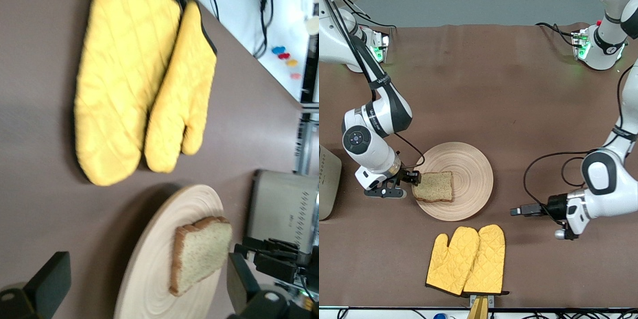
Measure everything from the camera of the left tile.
1. What's the left-right separation from the fingertips to the bread seen at (203, 254)? Report lengths in centimetres. Leave out the unit. Use signs: + is right.
7.3
2. Is the plate seen at (149, 288) within a radius of 60 cm around the gripper fingertips? (Y/N)
Y
3. Tell me whether the jaws would still fall short of the bread seen at (203, 254) once pushed 56 cm along their axis. (Y/N)
N
